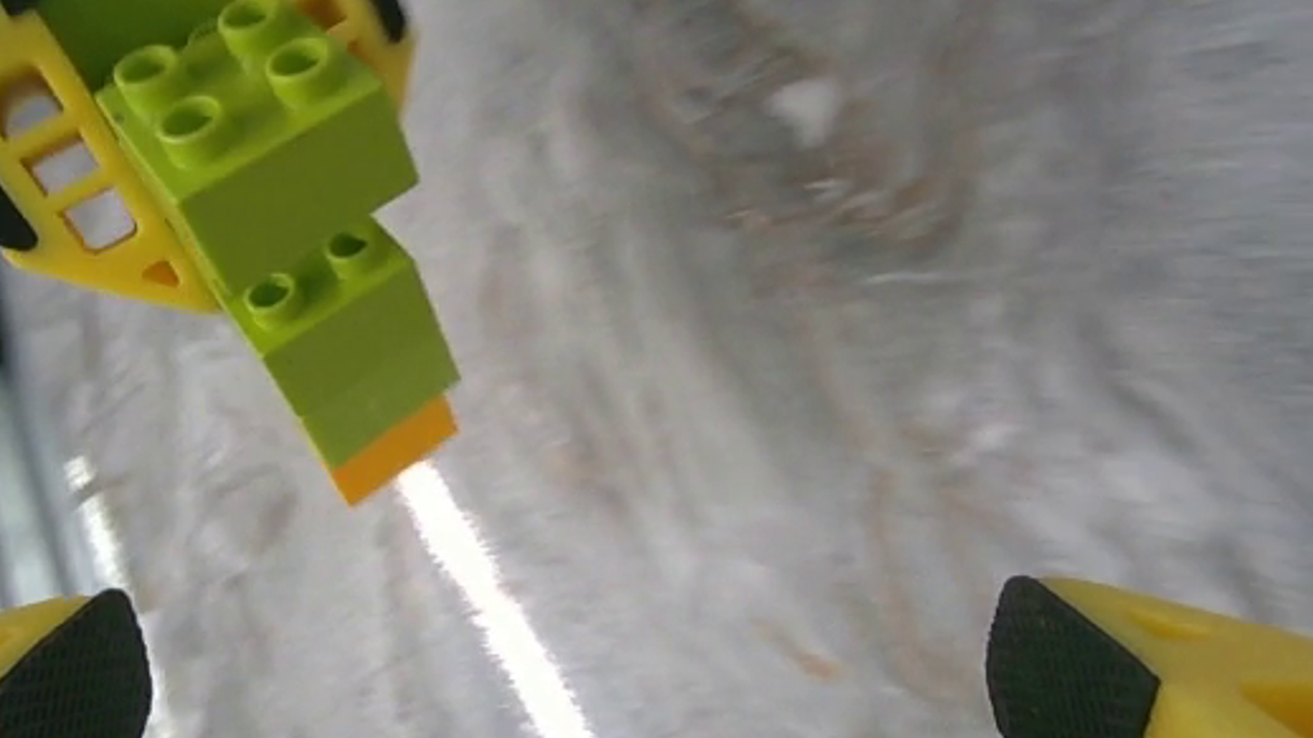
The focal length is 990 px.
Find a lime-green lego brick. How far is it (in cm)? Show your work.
Pixel: (264, 138)
Edge pixels: (158, 192), (364, 66)
Size in the image = √((364 − 158)² + (192 − 66)²) = 241 px
True size ≈ 3.2 cm
Depth = focal length × true size ÷ size in the image = 990 × 3.2 ÷ 241 = 13.1 cm
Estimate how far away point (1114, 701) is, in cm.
7.5
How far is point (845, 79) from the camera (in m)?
0.285
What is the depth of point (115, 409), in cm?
37.7
